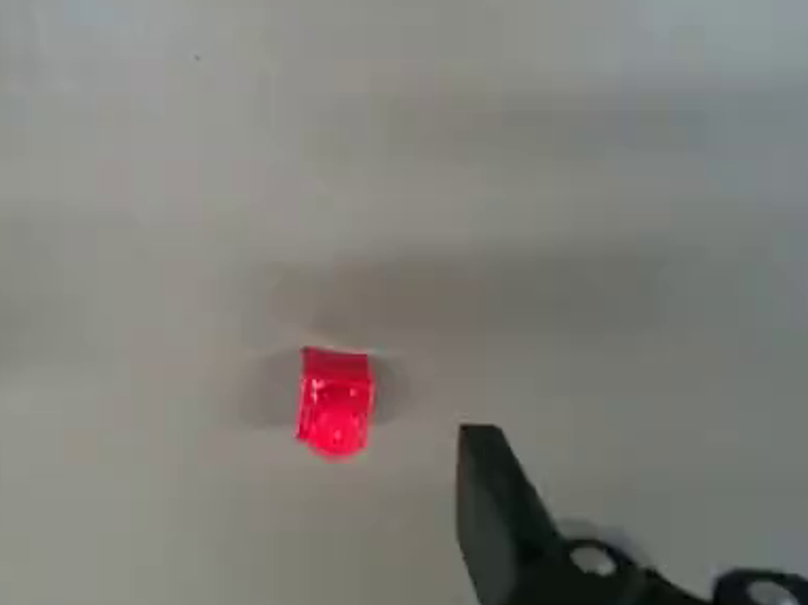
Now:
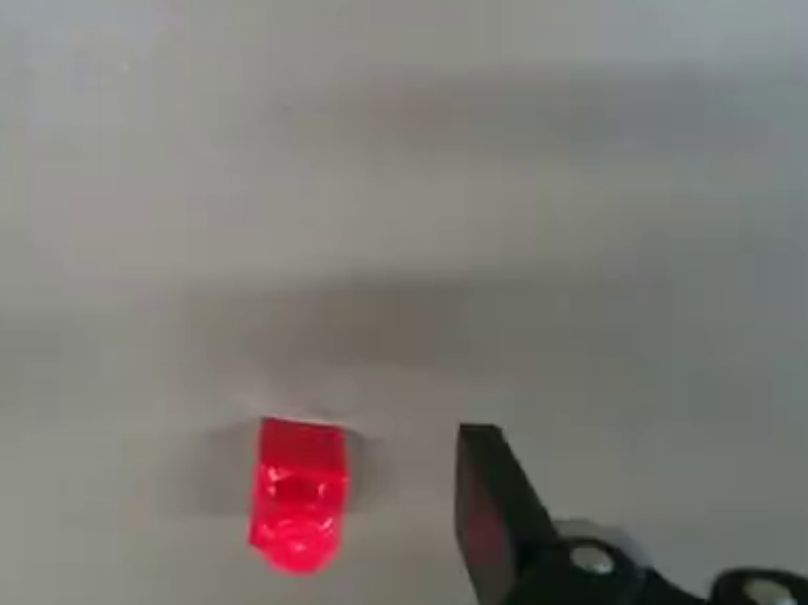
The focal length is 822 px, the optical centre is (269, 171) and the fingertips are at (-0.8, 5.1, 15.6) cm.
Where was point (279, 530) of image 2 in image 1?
[320, 425]
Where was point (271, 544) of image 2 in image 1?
[313, 437]
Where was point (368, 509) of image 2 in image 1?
[391, 420]
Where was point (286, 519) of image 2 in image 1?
[326, 417]
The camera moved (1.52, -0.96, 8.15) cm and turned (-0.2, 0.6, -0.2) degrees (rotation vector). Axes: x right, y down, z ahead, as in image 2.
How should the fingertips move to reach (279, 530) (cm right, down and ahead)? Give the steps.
In image 1: (320, 425)
Lens distortion: small
With the camera's turn undone = (320, 425) rotated by (0.2, -0.6, 0.2) degrees = (310, 422)
Shift in y = 422 − 530 = -108 px
Pixels from centre = 422 − 171 = 251 px
Depth = (focal length × move down − pixels from centre × move ahead) ÷ shift = (822 × (-0.96) − 251 × 8.15) ÷ (-108) = (-789.12 − 2045.65) ÷ (-108) = -2834.77 ÷ (-108) = 26.2 cm
Right of the camera = (x − centre x) × depth ÷ focal length = (279 − 269) × 26.2 ÷ 822 = 0.3 cm
Down from the camera = (y − centre y) × depth ÷ focal length = (530 − 171) × 26.2 ÷ 822 = 11.4 cm
Offset = (right, down, depth) − fingertips = (0.3, 11.4, 26.2) − (-0.8, 5.1, 15.6) = (1.1, 6.3, 10.6) cm
Between the fingers? no
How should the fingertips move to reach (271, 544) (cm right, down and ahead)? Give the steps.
In image 1: (313, 437)
Lens distortion: small
With the camera's turn undone = (313, 437) rotated by (0.2, -0.6, 0.2) degrees = (303, 434)
Shift in y = 434 − 544 = -110 px
Pixels from centre = 434 − 171 = 263 px
Depth = (focal length × move down − pixels from centre × move ahead) ÷ shift = (822 × (-0.96) − 263 × 8.15) ÷ (-110) = (-789.12 − 2143.45) ÷ (-110) = -2932.57 ÷ (-110) = 26.7 cm
Right of the camera = (x − centre x) × depth ÷ focal length = (271 − 269) × 26.7 ÷ 822 = 0.1 cm
Down from the camera = (y − centre y) × depth ÷ focal length = (544 − 171) × 26.7 ÷ 822 = 12.1 cm
Offset = (right, down, depth) − fingertips = (0.1, 12.1, 26.7) − (-0.8, 5.1, 15.6) = (0.9, 7.0, 11.1) cm
Between the fingers? no
